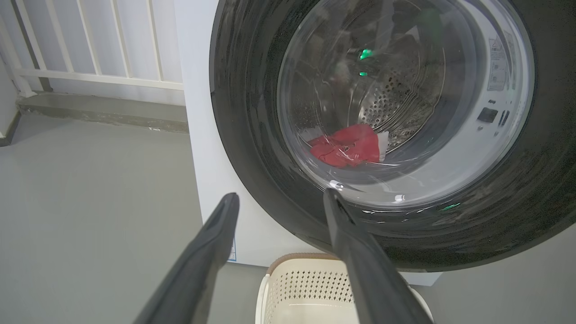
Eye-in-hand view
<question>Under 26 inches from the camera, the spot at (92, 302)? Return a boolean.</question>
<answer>true</answer>
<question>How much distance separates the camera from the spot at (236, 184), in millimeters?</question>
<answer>394 millimeters</answer>
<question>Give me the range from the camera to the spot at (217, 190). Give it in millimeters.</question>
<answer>402 millimeters</answer>
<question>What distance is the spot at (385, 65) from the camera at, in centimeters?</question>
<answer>34.1 centimeters</answer>
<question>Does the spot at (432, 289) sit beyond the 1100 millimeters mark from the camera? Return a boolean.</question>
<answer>false</answer>
